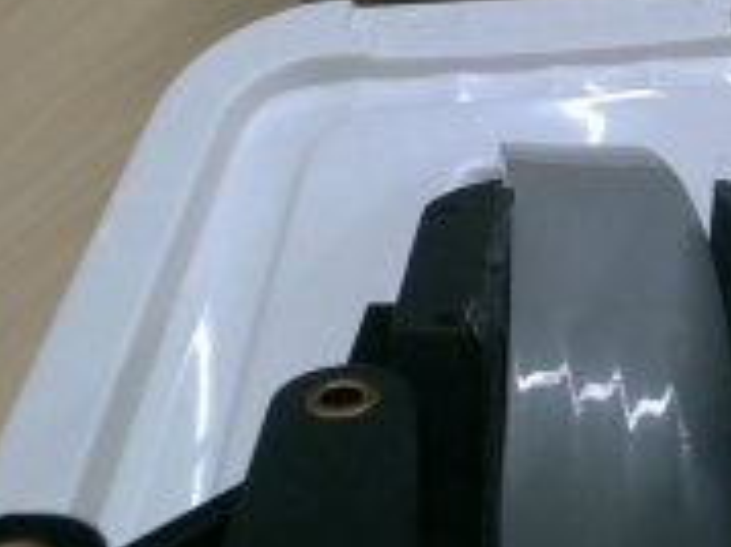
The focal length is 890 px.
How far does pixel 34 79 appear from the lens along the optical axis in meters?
0.401

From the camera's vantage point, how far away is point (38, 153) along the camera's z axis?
0.371 metres

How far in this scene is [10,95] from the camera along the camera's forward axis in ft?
1.305

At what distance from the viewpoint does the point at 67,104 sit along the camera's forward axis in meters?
0.386

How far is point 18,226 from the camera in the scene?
1.137 ft
